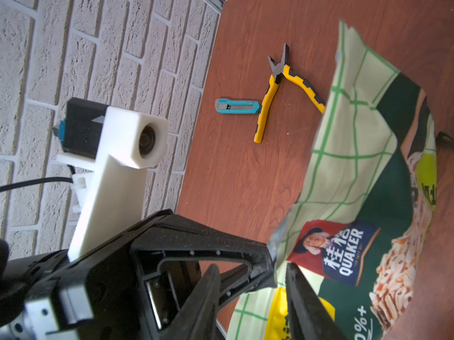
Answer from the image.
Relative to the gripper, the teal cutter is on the left.
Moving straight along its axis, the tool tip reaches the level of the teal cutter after 409 mm.
